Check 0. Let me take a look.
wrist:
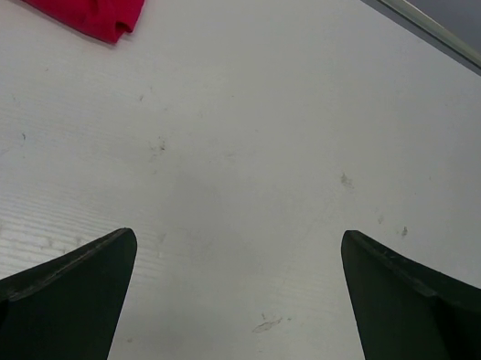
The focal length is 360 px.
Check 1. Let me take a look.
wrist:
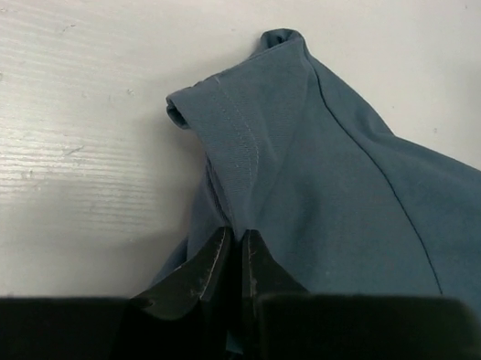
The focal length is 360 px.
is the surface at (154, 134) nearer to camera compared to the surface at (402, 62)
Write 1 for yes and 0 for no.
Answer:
1
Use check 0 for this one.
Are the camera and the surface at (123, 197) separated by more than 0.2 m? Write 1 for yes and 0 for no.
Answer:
1
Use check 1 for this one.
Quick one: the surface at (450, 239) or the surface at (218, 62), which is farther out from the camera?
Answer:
The surface at (450, 239).
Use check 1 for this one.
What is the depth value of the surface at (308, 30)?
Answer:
0.236 m.
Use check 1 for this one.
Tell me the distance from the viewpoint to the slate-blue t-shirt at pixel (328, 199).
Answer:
0.216 m.
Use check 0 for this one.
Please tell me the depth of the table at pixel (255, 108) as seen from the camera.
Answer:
0.343 m.
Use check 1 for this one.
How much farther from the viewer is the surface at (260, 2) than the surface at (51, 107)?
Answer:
0.057 m.
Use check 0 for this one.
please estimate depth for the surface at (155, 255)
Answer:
0.266 m.
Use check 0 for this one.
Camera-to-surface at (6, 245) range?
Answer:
0.227 m.
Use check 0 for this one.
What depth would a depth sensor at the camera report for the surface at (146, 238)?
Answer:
0.266 m.
